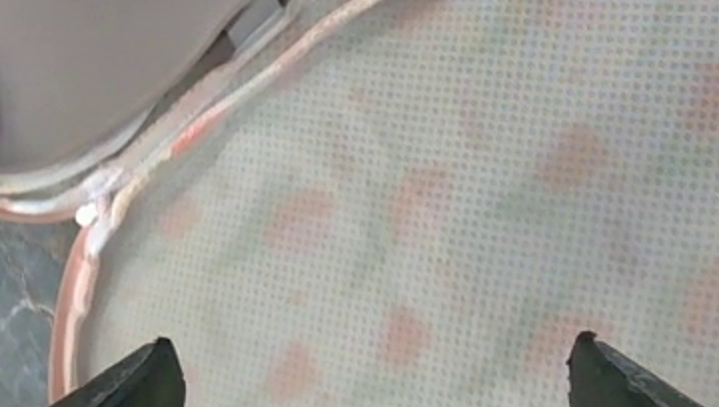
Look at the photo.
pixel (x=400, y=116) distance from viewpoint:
297mm
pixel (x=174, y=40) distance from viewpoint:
296mm
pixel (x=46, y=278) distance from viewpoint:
352mm
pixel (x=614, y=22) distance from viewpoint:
272mm
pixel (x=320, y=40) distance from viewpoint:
299mm
